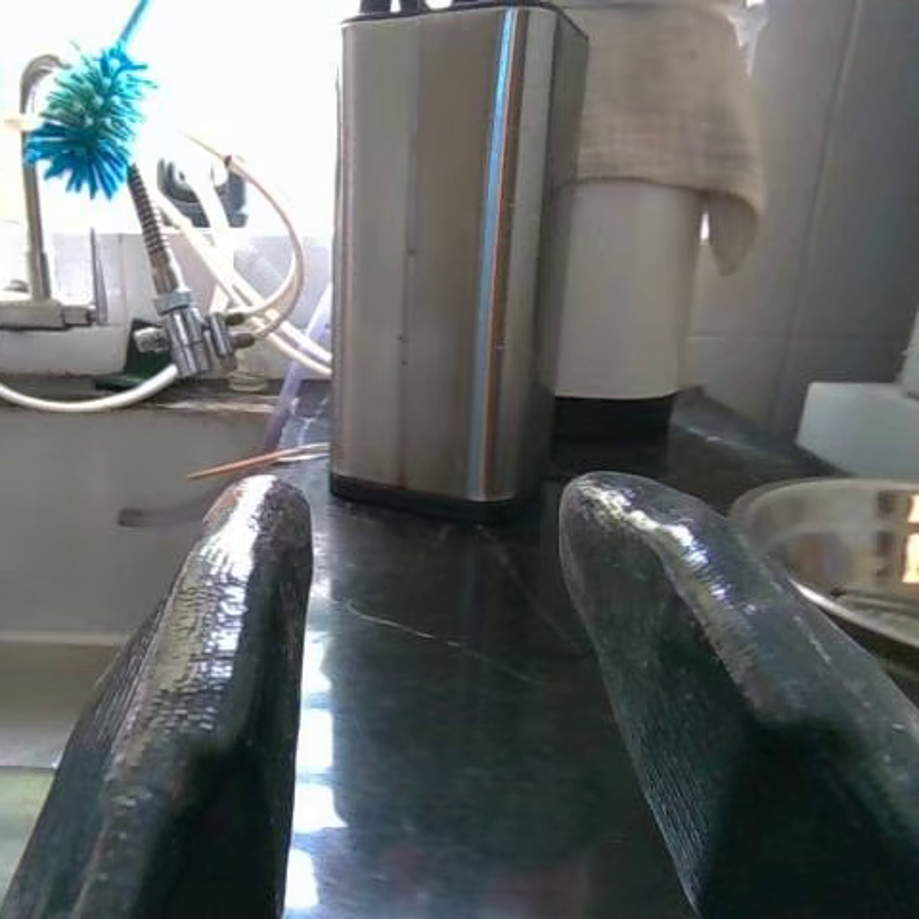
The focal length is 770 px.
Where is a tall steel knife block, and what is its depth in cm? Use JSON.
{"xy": [460, 96], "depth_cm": 35.1}
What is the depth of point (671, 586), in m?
0.07
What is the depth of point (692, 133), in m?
0.47
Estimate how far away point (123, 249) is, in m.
0.64
